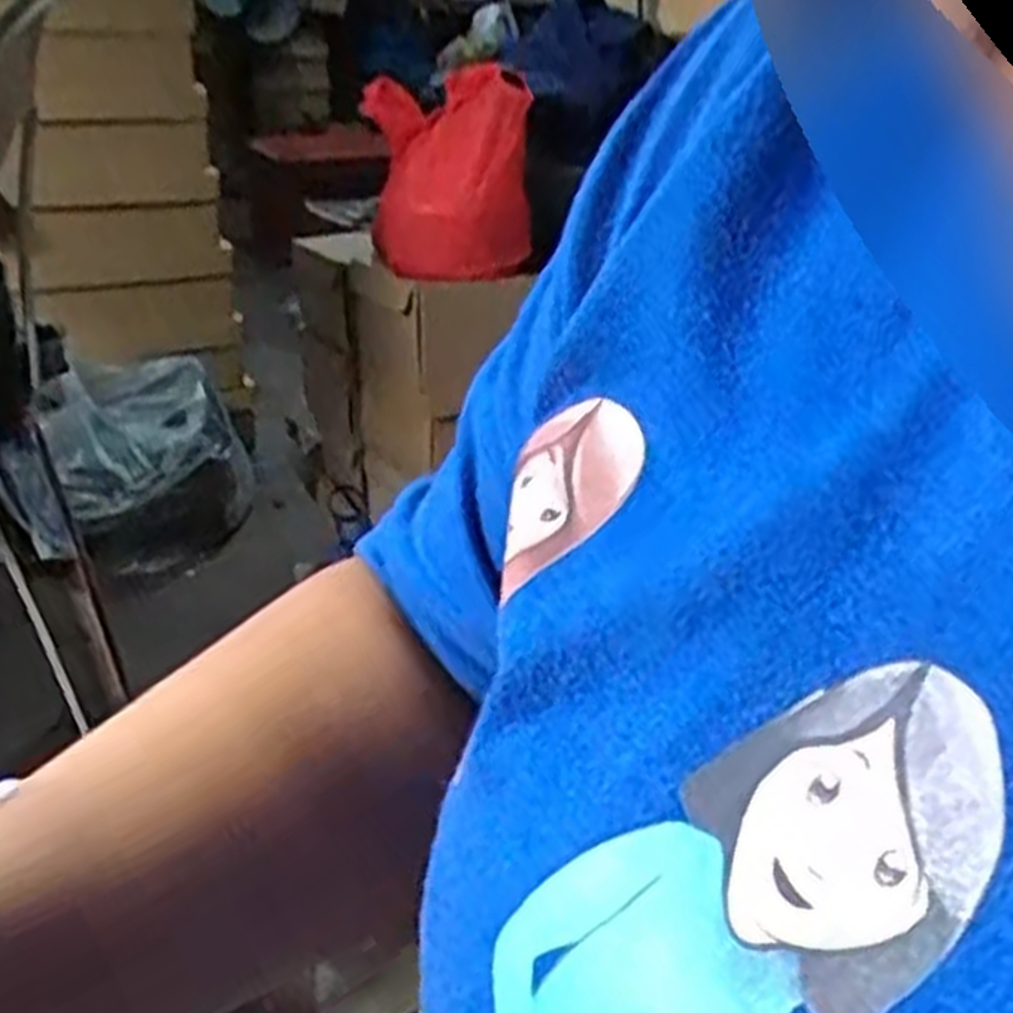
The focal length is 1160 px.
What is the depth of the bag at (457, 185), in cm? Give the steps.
Edge pixels: (468, 65), (466, 281)
Actual size ≈ 20.8 cm
Size in the image = √((468 - 466)² + (281 - 65)²) = 216 px
Distance from the camera = focal length × actual size / size in the image = 1160 × 20.8 / 216 = 111.7 cm
